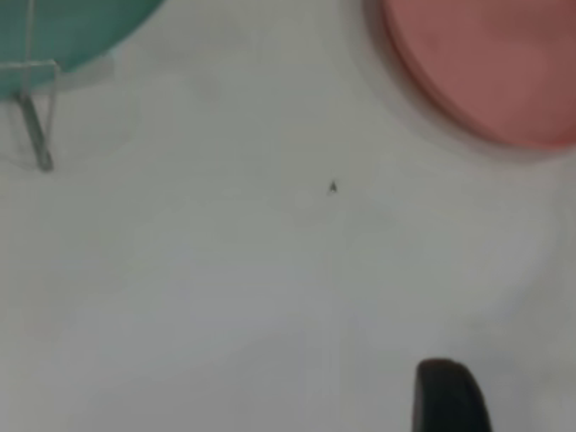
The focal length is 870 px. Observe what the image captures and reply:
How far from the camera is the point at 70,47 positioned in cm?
40.2

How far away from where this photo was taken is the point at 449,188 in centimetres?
53.0

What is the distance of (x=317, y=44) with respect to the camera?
0.526m

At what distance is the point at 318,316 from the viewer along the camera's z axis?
462 mm

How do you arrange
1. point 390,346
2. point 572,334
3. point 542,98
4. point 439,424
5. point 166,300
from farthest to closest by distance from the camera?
point 542,98, point 572,334, point 390,346, point 166,300, point 439,424

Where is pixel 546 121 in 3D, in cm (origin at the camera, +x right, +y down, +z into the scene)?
(17.2, -6.3, 57.9)

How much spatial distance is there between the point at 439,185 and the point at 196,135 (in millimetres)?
155

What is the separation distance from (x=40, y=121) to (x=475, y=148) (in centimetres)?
26.8

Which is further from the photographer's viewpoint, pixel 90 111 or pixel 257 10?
pixel 257 10

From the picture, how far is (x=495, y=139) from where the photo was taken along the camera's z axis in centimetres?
55.5

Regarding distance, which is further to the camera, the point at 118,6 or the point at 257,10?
the point at 257,10

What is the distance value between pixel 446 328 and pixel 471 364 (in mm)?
24

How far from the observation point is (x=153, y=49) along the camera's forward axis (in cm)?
47.8

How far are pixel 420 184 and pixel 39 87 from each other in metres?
0.226

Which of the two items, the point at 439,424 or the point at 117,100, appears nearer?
the point at 439,424

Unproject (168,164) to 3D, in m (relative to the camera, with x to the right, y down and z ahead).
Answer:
(-0.063, -0.027, 0.457)

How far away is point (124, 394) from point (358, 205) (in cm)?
17.3

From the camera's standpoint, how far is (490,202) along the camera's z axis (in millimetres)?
540

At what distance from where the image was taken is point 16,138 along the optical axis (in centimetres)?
42.7

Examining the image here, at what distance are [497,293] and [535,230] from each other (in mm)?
57

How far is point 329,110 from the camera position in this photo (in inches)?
20.20

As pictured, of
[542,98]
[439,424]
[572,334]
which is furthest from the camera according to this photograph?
[542,98]

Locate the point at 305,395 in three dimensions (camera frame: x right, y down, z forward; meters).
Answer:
(0.009, 0.092, 0.443)
